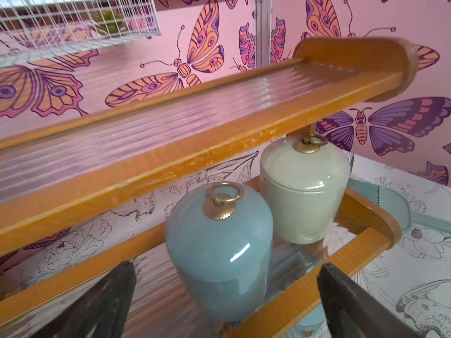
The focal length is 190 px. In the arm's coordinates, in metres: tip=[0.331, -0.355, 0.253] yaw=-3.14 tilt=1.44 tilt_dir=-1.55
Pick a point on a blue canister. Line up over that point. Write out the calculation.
Blue canister: at (220, 248)
Going straight down, the gripper lands at: (240, 334)
Error right in the picture ≈ -0.005 m
Error up in the picture ≈ 0.018 m
Picture right, in the arm's axes = (cos(yaw), sin(yaw)) = (cos(-3.14), sin(-3.14)) = (-1.000, -0.002)
Picture up, in the arm's axes = (-sin(yaw), cos(yaw)) = (0.002, -1.000)
Move = error right × picture right + error up × picture up = -0.005 × (-1.000, -0.002) + 0.018 × (0.002, -1.000) = (0.005, -0.018) m
Goal = tip + move = (0.331, -0.355) + (0.005, -0.018) = (0.336, -0.373) m
Distance to move = √(0.005² + (-0.018)²) = 0.019 m
Lined up before the move (within 0.02 m)? 0.019 < 0.02, so yes
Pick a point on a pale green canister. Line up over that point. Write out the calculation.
Pale green canister: at (303, 201)
Going straight down, the gripper lands at: (240, 334)
Error right in the picture ≈ 0.059 m
Error up in the picture ≈ 0.062 m
Picture right, in the arm's axes = (cos(yaw), sin(yaw)) = (cos(-3.14), sin(-3.14)) = (-1.000, -0.002)
Picture up, in the arm's axes = (-sin(yaw), cos(yaw)) = (0.002, -1.000)
Move = error right × picture right + error up × picture up = 0.059 × (-1.000, -0.002) + 0.062 × (0.002, -1.000) = (-0.059, -0.062) m
Goal = tip + move = (0.331, -0.355) + (-0.059, -0.062) = (0.272, -0.417) m
Distance to move = √((-0.059)² + (-0.062)²) = 0.086 m
Lined up before the move (within 0.02 m)? 0.086 ≥ 0.02, so no
